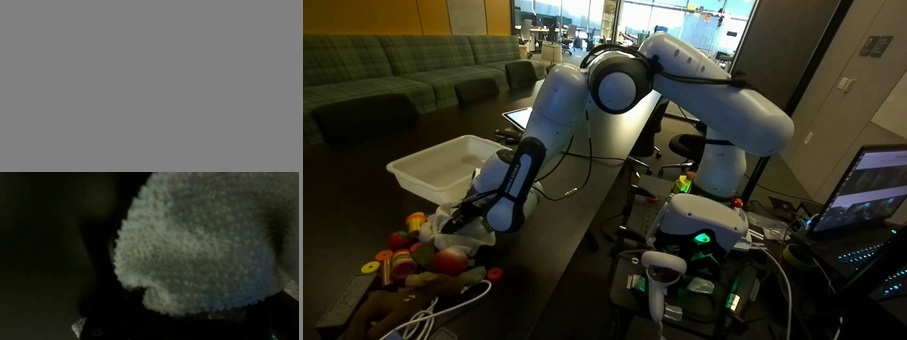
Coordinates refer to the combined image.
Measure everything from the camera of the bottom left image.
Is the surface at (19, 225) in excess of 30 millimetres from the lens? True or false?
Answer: True
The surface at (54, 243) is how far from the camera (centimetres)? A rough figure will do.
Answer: 8 centimetres
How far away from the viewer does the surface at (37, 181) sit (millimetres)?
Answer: 63 millimetres
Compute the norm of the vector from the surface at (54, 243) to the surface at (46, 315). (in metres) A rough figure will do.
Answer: 0.05 metres
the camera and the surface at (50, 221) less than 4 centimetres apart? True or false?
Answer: False
